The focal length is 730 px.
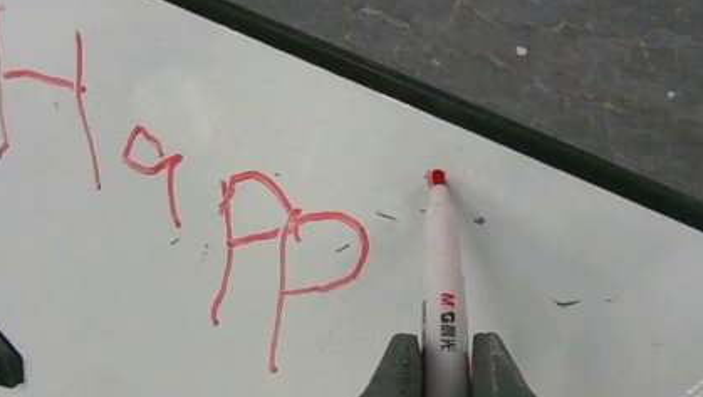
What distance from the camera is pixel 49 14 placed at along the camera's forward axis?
224 millimetres

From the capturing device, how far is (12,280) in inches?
10.46

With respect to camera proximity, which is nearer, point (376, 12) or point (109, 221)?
point (109, 221)

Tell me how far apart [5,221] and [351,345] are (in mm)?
126

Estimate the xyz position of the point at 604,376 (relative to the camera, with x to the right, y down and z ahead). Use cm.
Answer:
(6.7, 4.7, 18.2)

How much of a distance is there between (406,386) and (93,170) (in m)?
0.156

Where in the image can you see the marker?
[442,280]

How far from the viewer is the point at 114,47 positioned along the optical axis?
0.714 ft

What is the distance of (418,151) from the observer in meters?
0.187

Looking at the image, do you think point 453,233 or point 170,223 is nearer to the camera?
point 453,233

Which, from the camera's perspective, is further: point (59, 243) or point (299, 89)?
point (59, 243)

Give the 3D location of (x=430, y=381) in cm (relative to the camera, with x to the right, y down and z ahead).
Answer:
(1.3, 2.9, 11.4)

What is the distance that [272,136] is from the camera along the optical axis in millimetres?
204

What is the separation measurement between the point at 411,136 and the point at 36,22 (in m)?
0.117

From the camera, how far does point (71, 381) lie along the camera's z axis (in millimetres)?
270

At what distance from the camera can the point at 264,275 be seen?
21.9 cm

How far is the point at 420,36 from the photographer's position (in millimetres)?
476

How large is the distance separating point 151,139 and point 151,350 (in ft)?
0.240
